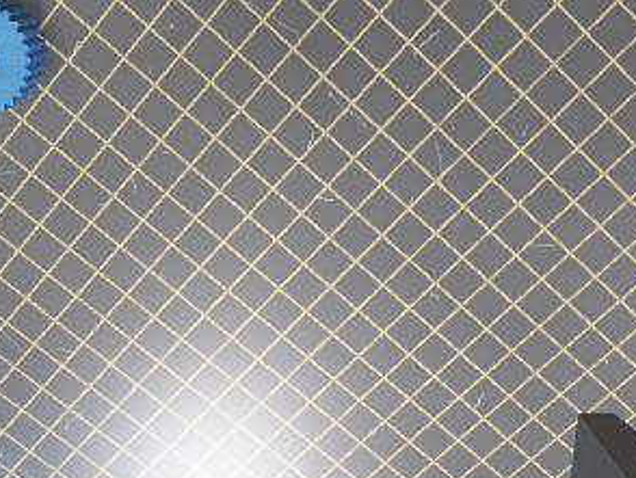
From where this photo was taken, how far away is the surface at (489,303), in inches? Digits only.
12.1
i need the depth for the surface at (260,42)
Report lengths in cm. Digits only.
28.0
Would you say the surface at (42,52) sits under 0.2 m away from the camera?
no
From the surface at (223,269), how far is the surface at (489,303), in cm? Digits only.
9.1
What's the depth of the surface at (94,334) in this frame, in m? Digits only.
0.311
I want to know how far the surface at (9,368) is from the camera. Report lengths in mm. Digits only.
315
